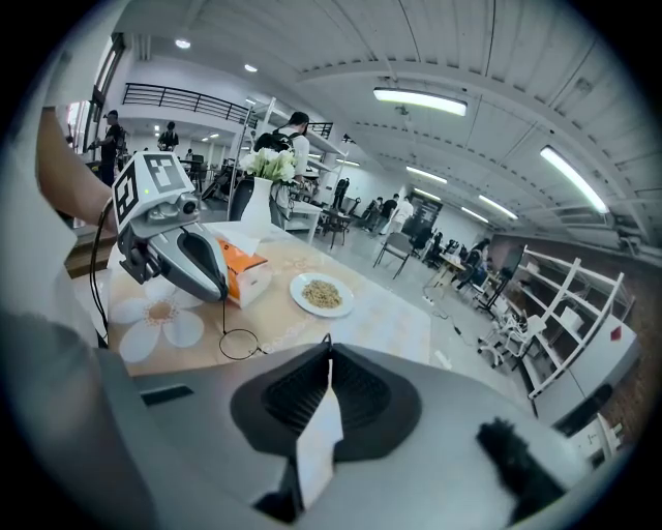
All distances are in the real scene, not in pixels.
Q: Work out how far the spot at (424, 332) is from the spot at (343, 386). Roughly is fine. Tell me briefly.
A: That's roughly 36cm.
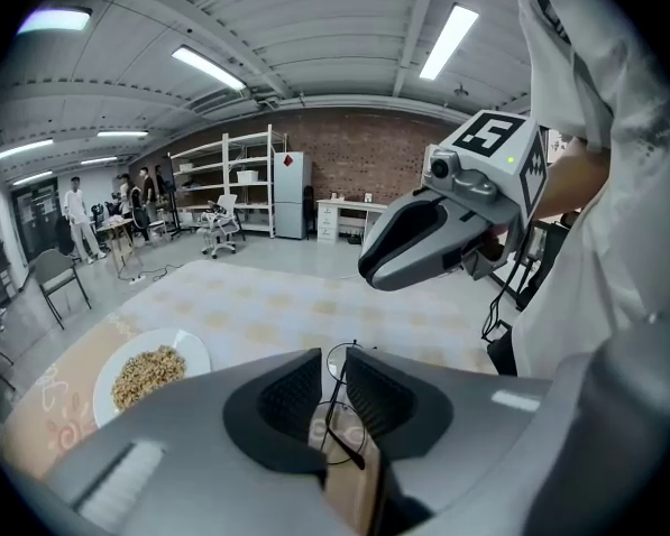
Q: Work out how far the spot at (191, 283) is from the spot at (196, 361). Roughly is fine. Tell me briefly.
A: That's roughly 20cm.
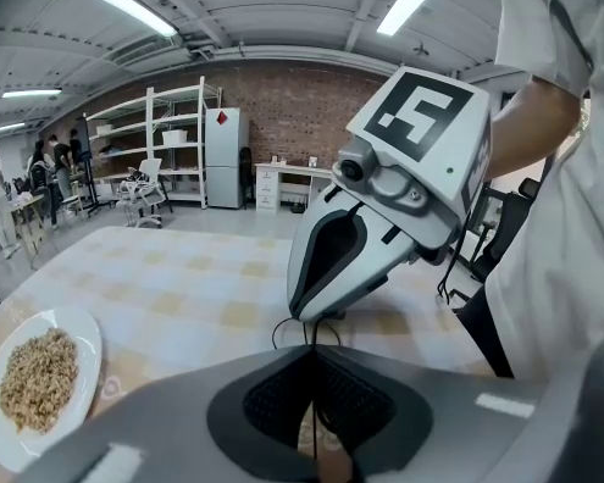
Q: Work out how far the spot at (299, 126) is from the spot at (237, 200). Roughly is fine. Tell me briefly.
A: That's roughly 160cm.
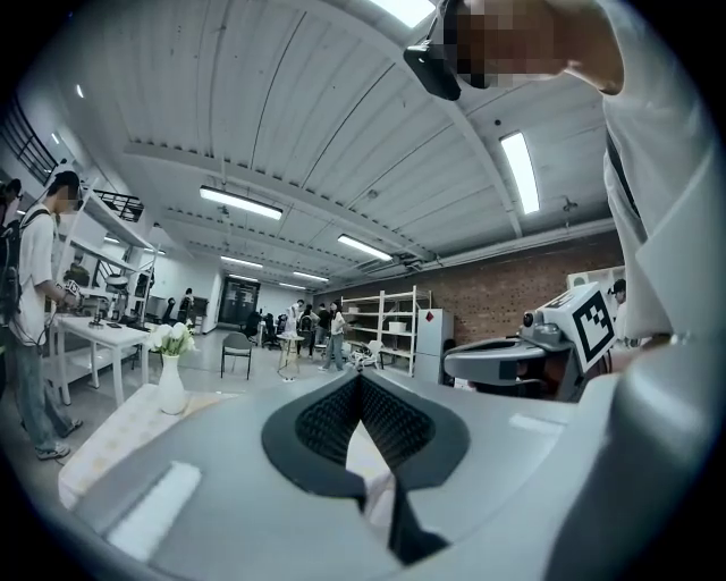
Q: Work out how far the spot at (336, 209) is from the spot at (337, 274). Roughly is fine. Tell me briefly.
A: That's roughly 336cm.
